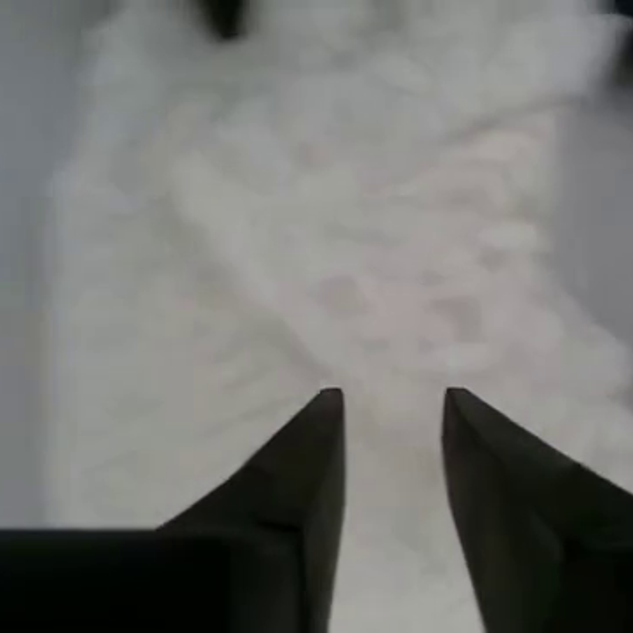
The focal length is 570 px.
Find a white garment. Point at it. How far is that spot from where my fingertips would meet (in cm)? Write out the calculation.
Where the fingertips would meet: pixel (392, 415), depth ≈ 10.9 cm
White garment: pixel (305, 187), depth ≈ 23.3 cm
Forward = object depth − fingertip depth = 23.3 − 10.9 = 12.4 cm
Right of the fingertips ≈ -2.3 cm
Down from the fingertips ≈ -7.2 cm
Straight-line distance = √(forward² + right² + down²) = √(12.4² + (-2.3)² + (-7.2)²) = 14.5 cm
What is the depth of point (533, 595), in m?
0.066
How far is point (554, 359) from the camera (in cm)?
24.8
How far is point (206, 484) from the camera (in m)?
0.231
